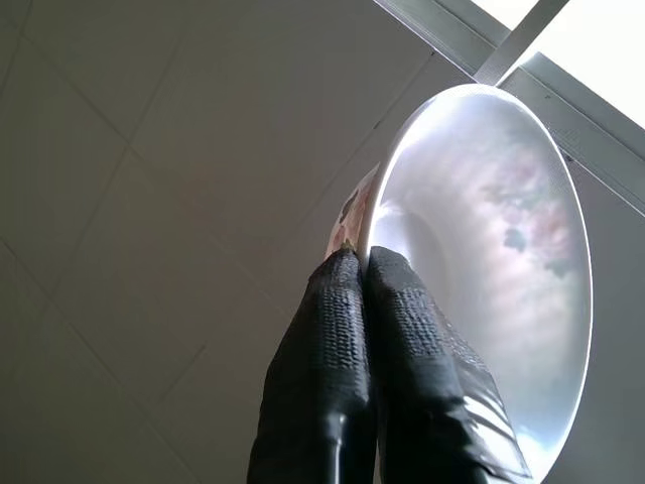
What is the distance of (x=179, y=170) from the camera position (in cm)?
38.7

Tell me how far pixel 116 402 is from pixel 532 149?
1.668 ft

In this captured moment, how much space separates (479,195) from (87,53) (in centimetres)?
42.5

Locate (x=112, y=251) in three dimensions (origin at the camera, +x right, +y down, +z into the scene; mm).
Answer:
(-229, 16, 443)

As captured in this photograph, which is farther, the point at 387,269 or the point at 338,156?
the point at 338,156

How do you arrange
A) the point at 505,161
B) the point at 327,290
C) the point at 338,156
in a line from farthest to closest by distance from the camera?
1. the point at 338,156
2. the point at 505,161
3. the point at 327,290

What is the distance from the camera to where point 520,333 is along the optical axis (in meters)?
0.178

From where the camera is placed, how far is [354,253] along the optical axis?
0.294ft

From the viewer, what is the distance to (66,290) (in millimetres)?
488

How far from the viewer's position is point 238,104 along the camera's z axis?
0.349 metres

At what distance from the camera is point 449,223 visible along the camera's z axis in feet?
0.574

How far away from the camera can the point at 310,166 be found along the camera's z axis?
1.081ft

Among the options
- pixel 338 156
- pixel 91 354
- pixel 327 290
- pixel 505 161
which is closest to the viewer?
pixel 327 290

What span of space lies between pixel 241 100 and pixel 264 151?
4.9 centimetres

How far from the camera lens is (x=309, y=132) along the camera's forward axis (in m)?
0.325

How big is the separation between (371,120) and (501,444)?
0.898 ft

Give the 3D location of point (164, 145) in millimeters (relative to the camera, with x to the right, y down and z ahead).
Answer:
(-151, -88, 390)

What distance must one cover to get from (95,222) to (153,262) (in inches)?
3.62

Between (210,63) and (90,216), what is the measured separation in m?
0.226

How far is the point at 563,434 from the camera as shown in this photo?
15.5cm

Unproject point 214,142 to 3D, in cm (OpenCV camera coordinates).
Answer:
(-9.7, -8.5, 36.6)

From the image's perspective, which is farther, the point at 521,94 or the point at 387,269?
the point at 521,94

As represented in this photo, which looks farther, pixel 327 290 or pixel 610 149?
pixel 610 149
